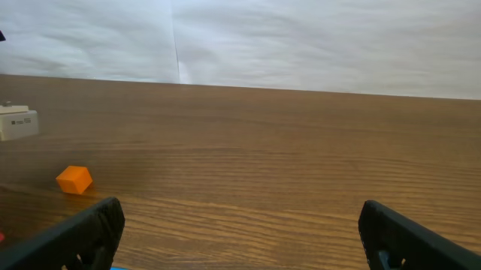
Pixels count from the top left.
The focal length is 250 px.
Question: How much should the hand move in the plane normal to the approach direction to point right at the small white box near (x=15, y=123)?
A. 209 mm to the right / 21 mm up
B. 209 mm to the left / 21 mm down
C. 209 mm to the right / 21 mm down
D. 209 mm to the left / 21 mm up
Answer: B.

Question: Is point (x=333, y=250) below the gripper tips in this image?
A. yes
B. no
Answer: A.

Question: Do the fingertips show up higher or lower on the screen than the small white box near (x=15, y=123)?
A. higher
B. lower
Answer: B.

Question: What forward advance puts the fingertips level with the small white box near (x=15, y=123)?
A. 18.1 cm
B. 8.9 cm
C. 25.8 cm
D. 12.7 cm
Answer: D.

